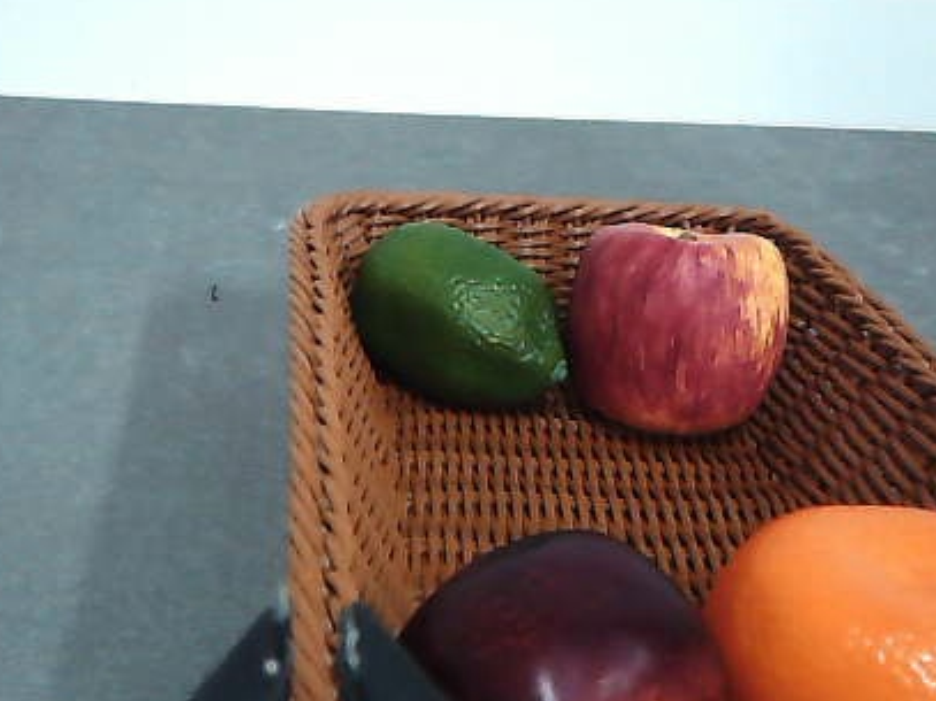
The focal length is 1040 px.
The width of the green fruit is 57 mm.
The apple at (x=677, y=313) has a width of 69 mm.
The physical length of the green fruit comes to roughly 80 mm.
